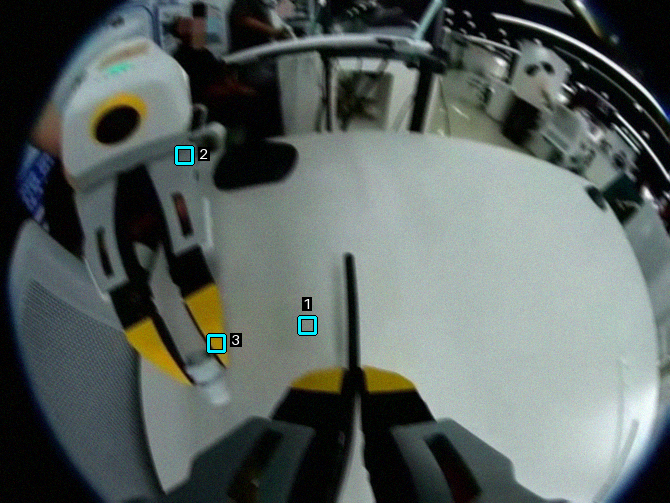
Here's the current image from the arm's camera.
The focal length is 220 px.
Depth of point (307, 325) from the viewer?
~14.5 cm.
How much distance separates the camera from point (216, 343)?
~10.9 cm.
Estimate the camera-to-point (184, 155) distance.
~9.6 cm.
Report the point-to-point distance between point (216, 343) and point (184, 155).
~11.5 cm.
